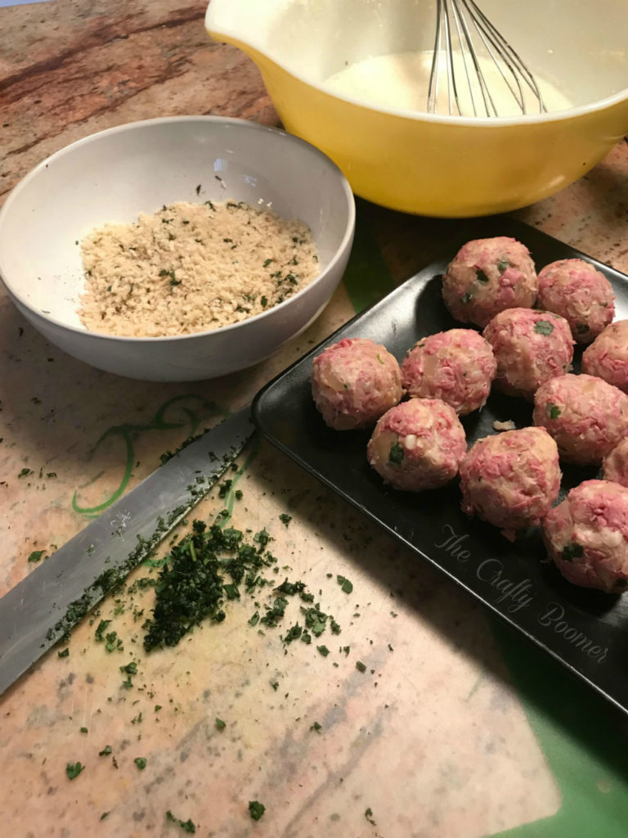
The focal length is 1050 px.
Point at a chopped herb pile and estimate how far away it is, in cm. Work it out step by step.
Pixel: (213, 587)
Edge pixels: (158, 583), (337, 623)
Apparent size = sqrt((337 - 158)^2 + (623 - 583)^2) = 183 px
Real size: about 7.2 cm
Distance from the camera = focal length * real size / apparent size = 1050 * 7.2 / 183 = 41.3 cm
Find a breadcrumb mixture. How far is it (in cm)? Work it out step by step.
Pixel: (193, 268)
Edge pixels: (85, 288), (315, 246)
Apparent size = sqrt((315 - 85)^2 + (288 - 246)^2) = 234 px
Real size: about 10.8 cm
Distance from the camera = focal length * real size / apparent size = 1050 * 10.8 / 234 = 48.5 cm
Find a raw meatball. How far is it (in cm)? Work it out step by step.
Pixel: (511, 479)
Edge pixels: (478, 517), (549, 434)
Apparent size = sqrt((549 - 478)^2 + (517 - 434)^2) = 109 px
Real size: about 4.2 cm
Distance from the camera = focal length * real size / apparent size = 1050 * 4.2 / 109 = 40.5 cm
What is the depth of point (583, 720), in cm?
39.0
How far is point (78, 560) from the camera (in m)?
0.415
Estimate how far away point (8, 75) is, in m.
0.639
